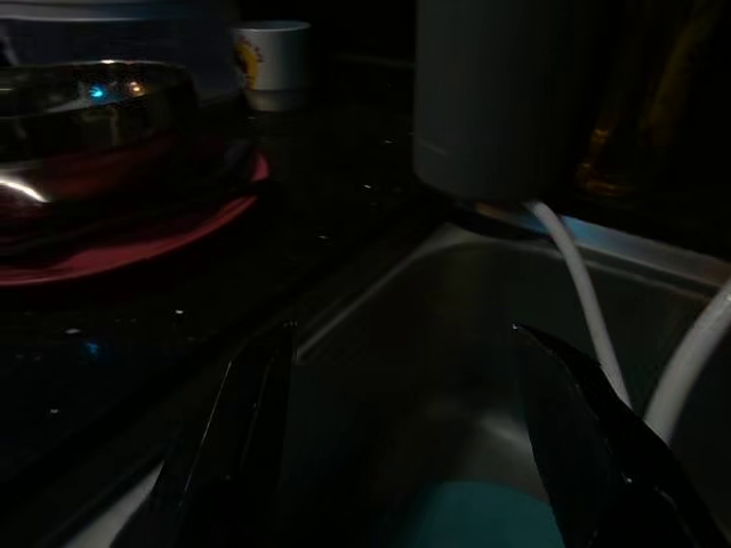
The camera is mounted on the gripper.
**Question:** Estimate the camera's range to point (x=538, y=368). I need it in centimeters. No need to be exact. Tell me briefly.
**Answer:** Point (x=538, y=368) sits 9cm from the camera.

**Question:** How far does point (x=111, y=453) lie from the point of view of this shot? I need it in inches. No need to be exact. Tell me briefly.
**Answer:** The distance from the camera to point (x=111, y=453) is 7in.

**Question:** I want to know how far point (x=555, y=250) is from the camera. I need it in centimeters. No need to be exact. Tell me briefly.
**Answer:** The depth of point (x=555, y=250) is 35cm.

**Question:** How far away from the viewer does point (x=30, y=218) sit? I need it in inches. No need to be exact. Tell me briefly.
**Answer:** The camera is separated from point (x=30, y=218) by 10in.

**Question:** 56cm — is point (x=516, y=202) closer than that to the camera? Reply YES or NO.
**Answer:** YES.

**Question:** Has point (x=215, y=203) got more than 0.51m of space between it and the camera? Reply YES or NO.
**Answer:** NO.

